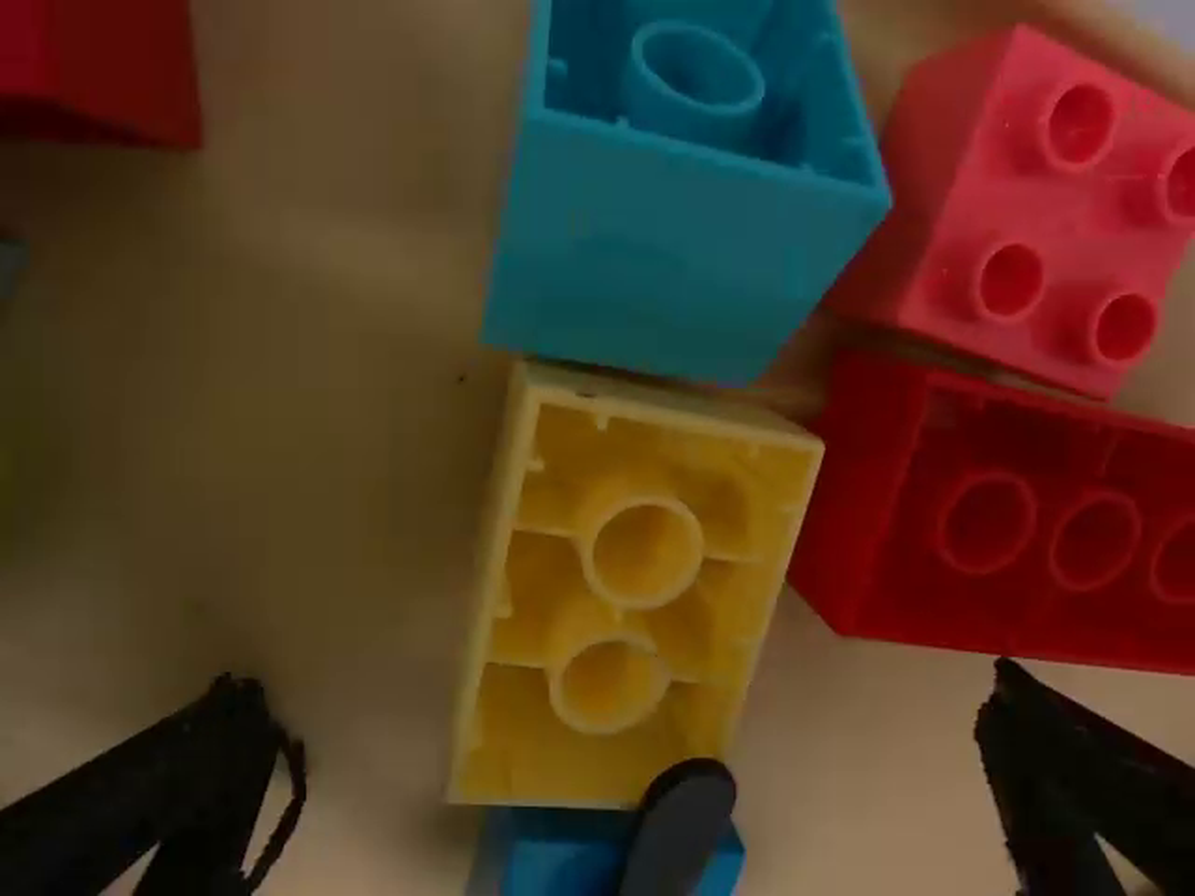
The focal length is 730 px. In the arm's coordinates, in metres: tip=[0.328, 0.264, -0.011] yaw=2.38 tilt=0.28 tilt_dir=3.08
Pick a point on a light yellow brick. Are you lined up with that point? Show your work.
Light yellow brick: at (628, 581)
Spot straight below the gripper: (617, 719)
Offset right in the picture ~ 0.001 m
Offset up in the picture ~ 0.023 m
Picture right, in the arm's axes = (cos(yaw), sin(yaw)) = (cos(2.38), sin(2.38)) = (-0.724, 0.690)
Picture up, in the arm's axes = (-sin(yaw), cos(yaw)) = (-0.690, -0.724)
Move = offset right * picture right + offset up * picture up = 0.001 * (-0.724, 0.690) + 0.023 * (-0.690, -0.724) = (-0.017, -0.016) m
Target = tip + move = (0.328, 0.264) + (-0.017, -0.016) = (0.311, 0.248) m
Distance to move = sqrt((-0.017)**2 + (-0.016)**2) = 0.023 m
Lined up (within 0.02 m)? 0.023 >= 0.02, so no
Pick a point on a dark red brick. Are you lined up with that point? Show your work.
Dark red brick: at (1009, 523)
Spot straight below the gripper: (617, 719)
Offset right in the picture ~ 0.050 m
Offset up in the picture ~ 0.026 m
Picture right, in the arm's axes = (cos(yaw), sin(yaw)) = (cos(2.38), sin(2.38)) = (-0.724, 0.690)
Picture up, in the arm's axes = (-sin(yaw), cos(yaw)) = (-0.690, -0.724)
Move = offset right * picture right + offset up * picture up = 0.050 * (-0.724, 0.690) + 0.026 * (-0.690, -0.724) = (-0.054, 0.016) m
Target = tip + move = (0.328, 0.264) + (-0.054, 0.016) = (0.274, 0.280) m
Distance to move = sqrt((-0.054)**2 + 0.016**2) = 0.056 m
Lined up (within 0.02 m)? 0.056 >= 0.02, so no
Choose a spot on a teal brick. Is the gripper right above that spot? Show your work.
Teal brick: at (645, 282)
Spot straight below the gripper: (617, 719)
Offset right in the picture ~ 0.001 m
Offset up in the picture ~ 0.056 m
Picture right, in the arm's axes = (cos(yaw), sin(yaw)) = (cos(2.38), sin(2.38)) = (-0.724, 0.690)
Picture up, in the arm's axes = (-sin(yaw), cos(yaw)) = (-0.690, -0.724)
Move = offset right * picture right + offset up * picture up = 0.001 * (-0.724, 0.690) + 0.056 * (-0.690, -0.724) = (-0.039, -0.040) m
Target = tip + move = (0.328, 0.264) + (-0.039, -0.040) = (0.289, 0.224) m
Distance to move = sqrt((-0.039)**2 + (-0.040)**2) = 0.056 m
Lined up (within 0.02 m)? 0.056 >= 0.02, so no
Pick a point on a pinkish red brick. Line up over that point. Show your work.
Pinkish red brick: at (1065, 224)
Spot straight below the gripper: (617, 719)
Offset right in the picture ~ 0.050 m
Offset up in the picture ~ 0.062 m
Picture right, in the arm's axes = (cos(yaw), sin(yaw)) = (cos(2.38), sin(2.38)) = (-0.724, 0.690)
Picture up, in the arm's axes = (-sin(yaw), cos(yaw)) = (-0.690, -0.724)
Move = offset right * picture right + offset up * picture up = 0.050 * (-0.724, 0.690) + 0.062 * (-0.690, -0.724) = (-0.079, -0.010) m
Target = tip + move = (0.328, 0.264) + (-0.079, -0.010) = (0.249, 0.254) m
Distance to move = sqrt((-0.079)**2 + (-0.010)**2) = 0.080 m
Lined up already (within 0.02 m)? 0.080 >= 0.02, so no
